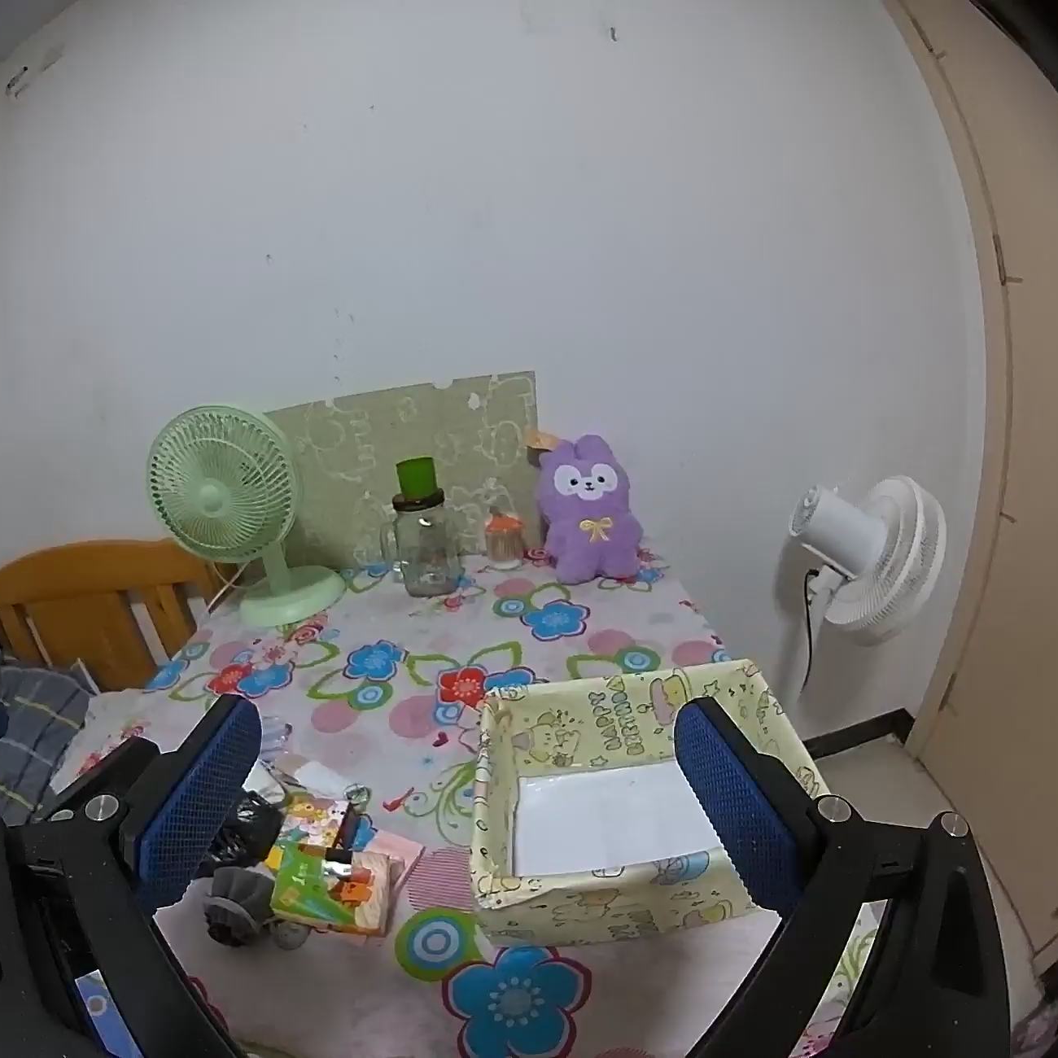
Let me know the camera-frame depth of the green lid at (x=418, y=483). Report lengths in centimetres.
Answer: The green lid at (x=418, y=483) sits about 65.6 cm away.
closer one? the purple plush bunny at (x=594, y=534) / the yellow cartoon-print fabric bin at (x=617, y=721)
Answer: The yellow cartoon-print fabric bin, by the look of it.
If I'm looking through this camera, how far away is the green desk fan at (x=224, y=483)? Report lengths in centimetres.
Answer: 55.8 cm.
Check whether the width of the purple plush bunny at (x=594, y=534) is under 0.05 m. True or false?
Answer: False
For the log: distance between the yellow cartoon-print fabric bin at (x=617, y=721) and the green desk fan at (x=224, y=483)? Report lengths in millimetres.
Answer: Roughly 506 mm in a straight line.
